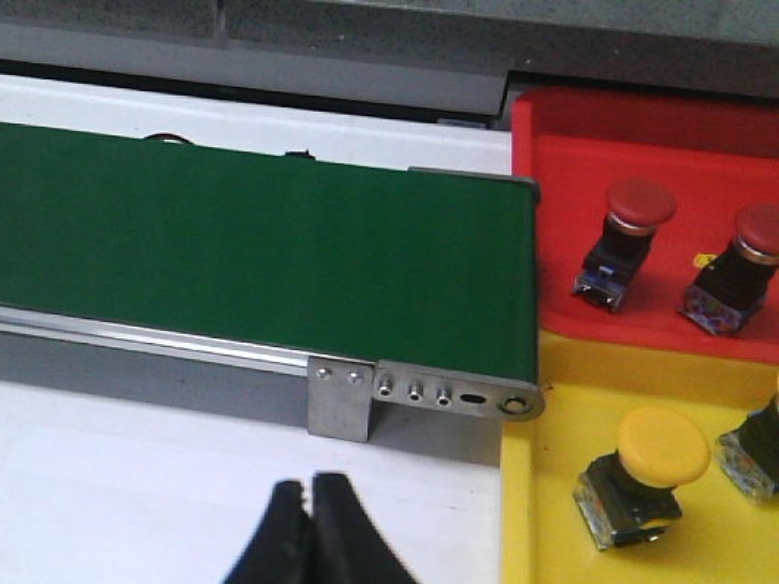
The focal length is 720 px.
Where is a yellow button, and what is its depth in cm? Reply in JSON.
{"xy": [663, 447], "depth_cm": 30.9}
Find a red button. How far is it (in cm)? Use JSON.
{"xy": [640, 202], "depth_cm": 40.9}
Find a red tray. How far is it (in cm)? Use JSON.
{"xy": [712, 150], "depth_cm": 56.0}
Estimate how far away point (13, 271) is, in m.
0.390
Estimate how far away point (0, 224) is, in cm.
41.3
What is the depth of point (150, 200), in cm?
42.5
